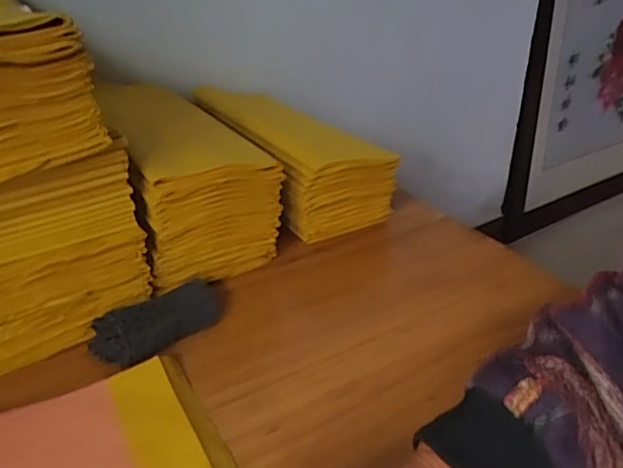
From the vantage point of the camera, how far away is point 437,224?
2.242 feet

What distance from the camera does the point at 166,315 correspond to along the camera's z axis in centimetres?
48.9

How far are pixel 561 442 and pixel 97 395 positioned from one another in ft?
1.07

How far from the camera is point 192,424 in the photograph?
40.5cm

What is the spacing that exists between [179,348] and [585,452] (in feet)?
1.06

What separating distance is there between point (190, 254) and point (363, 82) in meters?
0.39

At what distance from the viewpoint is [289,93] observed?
0.76 meters

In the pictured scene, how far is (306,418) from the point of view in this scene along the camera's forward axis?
41.9cm

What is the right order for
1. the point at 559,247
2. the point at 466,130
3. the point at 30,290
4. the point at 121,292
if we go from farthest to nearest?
the point at 559,247, the point at 466,130, the point at 121,292, the point at 30,290

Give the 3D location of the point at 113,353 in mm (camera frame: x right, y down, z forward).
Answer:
(-163, 98, 463)

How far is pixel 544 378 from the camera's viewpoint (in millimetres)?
295

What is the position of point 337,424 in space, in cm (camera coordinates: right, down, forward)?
(1.9, 14.1, 41.6)

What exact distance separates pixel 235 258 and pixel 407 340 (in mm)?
193

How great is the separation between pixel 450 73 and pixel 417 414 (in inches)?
28.80

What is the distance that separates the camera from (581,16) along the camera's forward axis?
1399mm

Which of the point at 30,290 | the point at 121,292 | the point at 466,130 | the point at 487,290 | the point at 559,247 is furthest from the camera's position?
the point at 559,247

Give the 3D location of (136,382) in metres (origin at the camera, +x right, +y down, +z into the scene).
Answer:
(-0.136, 0.115, 0.436)

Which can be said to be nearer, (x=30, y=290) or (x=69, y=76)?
(x=69, y=76)

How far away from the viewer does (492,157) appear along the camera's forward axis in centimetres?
129.4

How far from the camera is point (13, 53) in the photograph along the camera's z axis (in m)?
0.36

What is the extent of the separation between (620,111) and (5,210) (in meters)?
1.71

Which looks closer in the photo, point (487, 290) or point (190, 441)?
point (190, 441)
